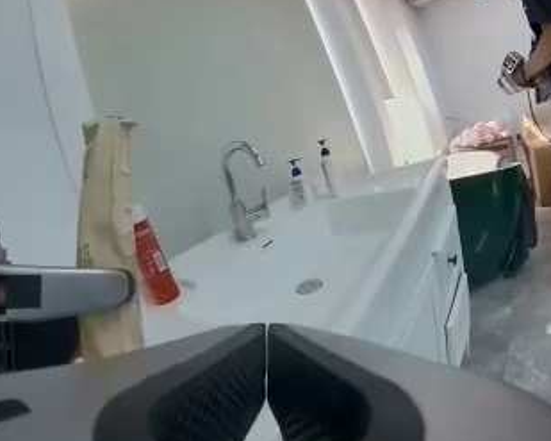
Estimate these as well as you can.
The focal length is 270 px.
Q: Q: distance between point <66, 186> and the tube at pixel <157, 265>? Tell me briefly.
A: ~26.4 cm
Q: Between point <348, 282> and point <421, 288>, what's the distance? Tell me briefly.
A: It's about 17.7 cm.
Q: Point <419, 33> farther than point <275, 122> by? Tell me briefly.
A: Close to 185.2 cm.
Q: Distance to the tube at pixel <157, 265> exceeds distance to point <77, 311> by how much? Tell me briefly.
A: It's 39.3 cm deeper.
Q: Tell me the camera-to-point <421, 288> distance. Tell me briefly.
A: Close to 49.1 cm.
